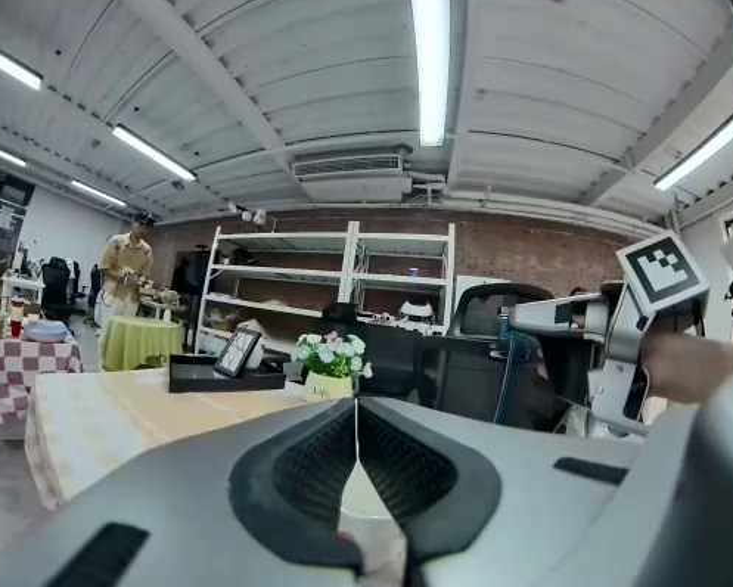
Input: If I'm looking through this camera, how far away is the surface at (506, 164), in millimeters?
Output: 2098 mm.
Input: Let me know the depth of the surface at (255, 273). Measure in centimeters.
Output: About 258.0 cm.
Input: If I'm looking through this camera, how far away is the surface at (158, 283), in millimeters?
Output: 3523 mm from the camera.
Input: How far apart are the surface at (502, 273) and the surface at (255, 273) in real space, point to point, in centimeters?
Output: They're about 301.9 cm apart.
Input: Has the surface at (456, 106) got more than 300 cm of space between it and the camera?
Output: no
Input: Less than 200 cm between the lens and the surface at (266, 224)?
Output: no
